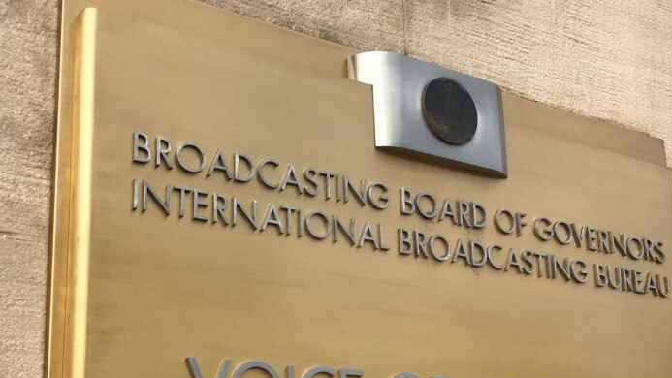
The dark circular seal is approximately 0.06 metres in width.
Taking depth into account, the silver metal bracket at <434, 111> and the dark circular seal at <450, 111> are 0.02 metres apart.
Judging from the image, the silver metal bracket is about 0.16 metres long.
Relative to the camera, the dark circular seal sits at a depth of 1.34 metres.
